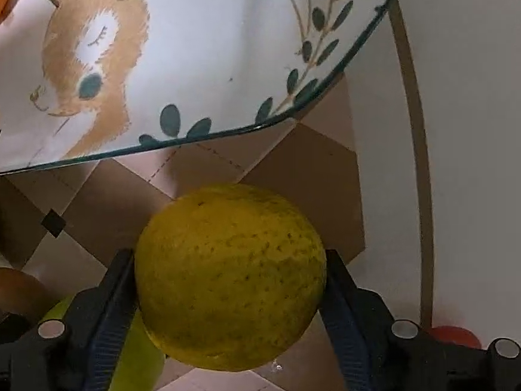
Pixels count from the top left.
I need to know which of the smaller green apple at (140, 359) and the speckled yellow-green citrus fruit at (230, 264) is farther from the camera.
The smaller green apple.
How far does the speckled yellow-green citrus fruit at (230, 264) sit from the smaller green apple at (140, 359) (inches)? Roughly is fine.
3 in.
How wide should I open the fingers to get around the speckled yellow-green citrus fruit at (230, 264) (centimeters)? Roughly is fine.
5 cm.
